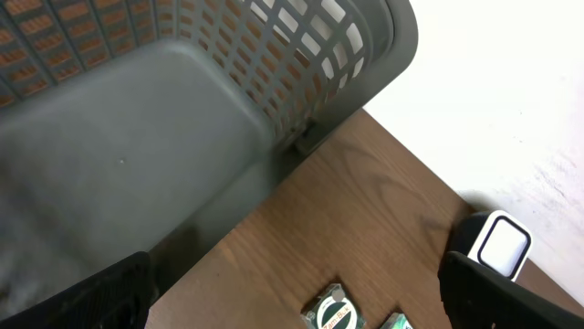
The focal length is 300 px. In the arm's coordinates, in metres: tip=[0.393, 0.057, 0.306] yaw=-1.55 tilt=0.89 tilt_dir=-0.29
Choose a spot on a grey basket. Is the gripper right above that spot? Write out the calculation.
Grey basket: pixel (155, 137)
Spot straight below the gripper: (203, 279)
Gap right in the image: about -0.080 m
Gap up in the image: about 0.163 m
Image right, in the arm's axes = (cos(yaw), sin(yaw)) = (cos(-1.55), sin(-1.55)) = (0.021, -1.000)
Image up, in the arm's axes = (-sin(yaw), cos(yaw)) = (1.000, 0.021)
Move = gap right * image right + gap up * image up = -0.080 * (0.021, -1.000) + 0.163 * (1.000, 0.021) = (0.161, 0.083) m
Goal = tip + move = (0.393, 0.057) + (0.161, 0.083) = (0.554, 0.140) m
Length of the move = sqrt(0.161^2 + 0.083^2) = 0.181 m
Lined up (within 0.02 m)? 0.181 >= 0.02, so no
